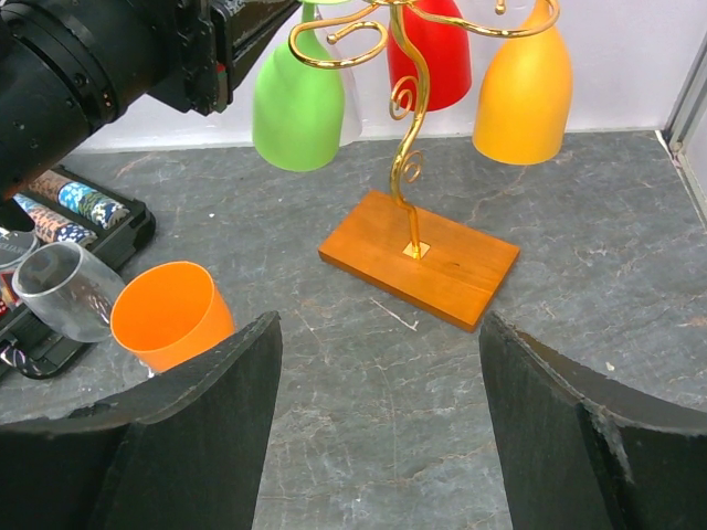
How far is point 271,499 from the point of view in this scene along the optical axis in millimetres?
438

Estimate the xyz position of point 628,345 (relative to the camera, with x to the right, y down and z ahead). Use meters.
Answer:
(0.283, 0.082, 0.472)

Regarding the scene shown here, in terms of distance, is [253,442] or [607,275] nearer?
[253,442]

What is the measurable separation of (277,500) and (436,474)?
0.147 meters

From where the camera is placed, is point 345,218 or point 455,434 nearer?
point 455,434

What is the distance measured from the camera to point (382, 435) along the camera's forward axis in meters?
0.457

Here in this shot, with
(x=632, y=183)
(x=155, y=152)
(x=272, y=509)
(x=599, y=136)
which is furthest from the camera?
(x=155, y=152)

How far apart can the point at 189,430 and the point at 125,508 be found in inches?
0.67

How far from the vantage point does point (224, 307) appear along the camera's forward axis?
40.0 centimetres

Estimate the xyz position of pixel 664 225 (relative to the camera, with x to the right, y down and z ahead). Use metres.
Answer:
(0.379, -0.048, 0.554)

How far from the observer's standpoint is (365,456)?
44.9 cm

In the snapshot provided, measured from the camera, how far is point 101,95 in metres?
0.218

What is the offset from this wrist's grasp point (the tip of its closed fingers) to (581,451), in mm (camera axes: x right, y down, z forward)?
(26, 11, -79)

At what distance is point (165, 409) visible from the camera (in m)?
0.077

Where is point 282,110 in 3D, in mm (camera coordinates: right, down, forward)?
(-53, -115, 362)

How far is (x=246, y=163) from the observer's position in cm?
74.2

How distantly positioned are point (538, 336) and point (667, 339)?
13.0cm

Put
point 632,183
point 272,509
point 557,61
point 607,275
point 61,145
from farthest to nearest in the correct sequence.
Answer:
1. point 632,183
2. point 607,275
3. point 272,509
4. point 557,61
5. point 61,145

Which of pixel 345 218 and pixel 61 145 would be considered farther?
pixel 345 218

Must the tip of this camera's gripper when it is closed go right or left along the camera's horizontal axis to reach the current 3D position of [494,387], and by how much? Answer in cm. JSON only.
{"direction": "right", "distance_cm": 2.9}

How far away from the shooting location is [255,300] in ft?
1.903

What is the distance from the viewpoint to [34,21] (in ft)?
0.657

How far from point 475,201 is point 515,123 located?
0.236 m

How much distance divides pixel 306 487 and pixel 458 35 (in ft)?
1.417

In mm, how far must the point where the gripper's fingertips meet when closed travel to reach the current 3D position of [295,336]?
402

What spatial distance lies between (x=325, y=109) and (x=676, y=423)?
0.345m

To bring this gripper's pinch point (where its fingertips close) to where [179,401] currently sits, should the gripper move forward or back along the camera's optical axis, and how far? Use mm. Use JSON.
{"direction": "back", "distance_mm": 68}
